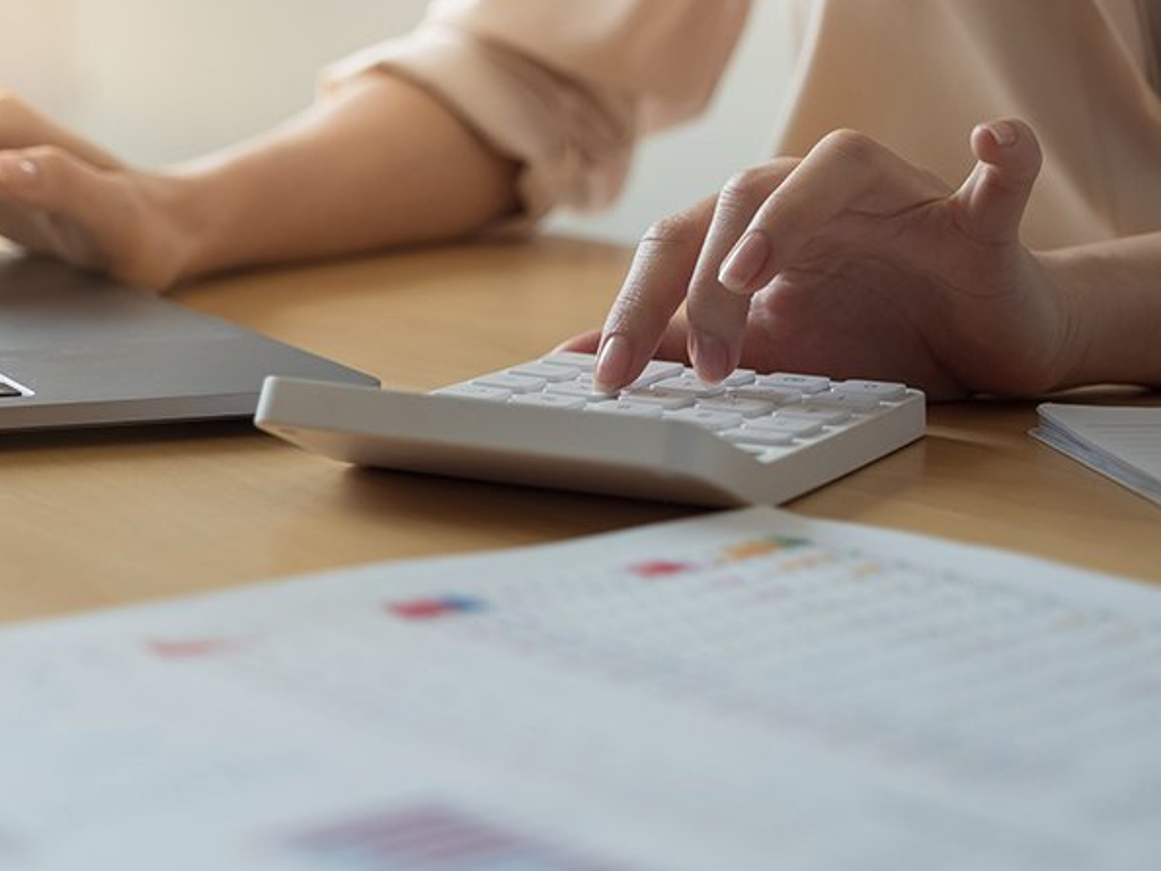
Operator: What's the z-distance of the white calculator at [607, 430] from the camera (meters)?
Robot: roughly 0.761 meters
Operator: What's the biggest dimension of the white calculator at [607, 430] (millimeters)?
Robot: roughly 160 millimeters
